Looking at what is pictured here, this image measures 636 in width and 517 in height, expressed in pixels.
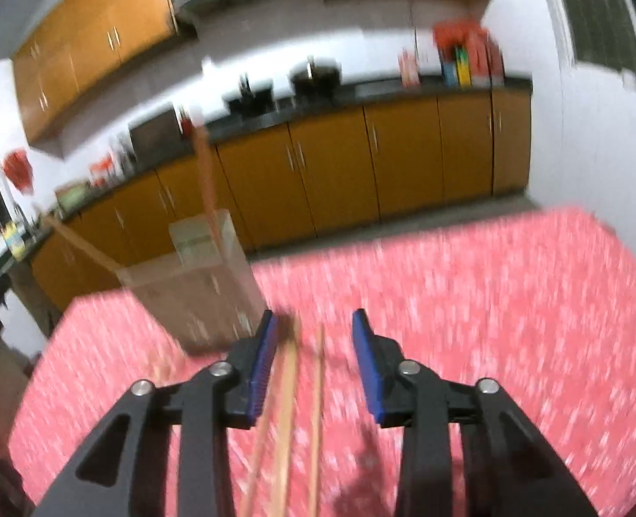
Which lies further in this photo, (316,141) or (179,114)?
(179,114)

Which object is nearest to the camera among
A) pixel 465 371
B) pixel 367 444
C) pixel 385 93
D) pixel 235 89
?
pixel 367 444

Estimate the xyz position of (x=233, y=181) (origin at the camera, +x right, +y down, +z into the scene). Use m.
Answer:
(-0.443, -0.398, 1.319)

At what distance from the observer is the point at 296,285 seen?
38.0 cm

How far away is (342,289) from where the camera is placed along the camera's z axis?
1.163 ft

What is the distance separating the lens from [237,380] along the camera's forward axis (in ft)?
0.25

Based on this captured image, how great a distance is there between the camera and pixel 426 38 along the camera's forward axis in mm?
1326

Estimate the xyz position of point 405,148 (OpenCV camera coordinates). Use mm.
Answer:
(461, -579, 1285)

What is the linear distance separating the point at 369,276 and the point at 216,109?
5.805ft

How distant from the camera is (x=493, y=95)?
1093 mm

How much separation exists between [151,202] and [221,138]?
57.5 cm

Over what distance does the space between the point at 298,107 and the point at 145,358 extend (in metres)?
1.31

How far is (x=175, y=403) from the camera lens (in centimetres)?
6.5

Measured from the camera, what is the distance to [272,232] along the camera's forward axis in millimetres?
1519

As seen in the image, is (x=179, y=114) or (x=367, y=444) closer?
(x=367, y=444)

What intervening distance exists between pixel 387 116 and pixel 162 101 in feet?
5.09

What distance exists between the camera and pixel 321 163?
1.31m

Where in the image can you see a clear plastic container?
(194, 291)
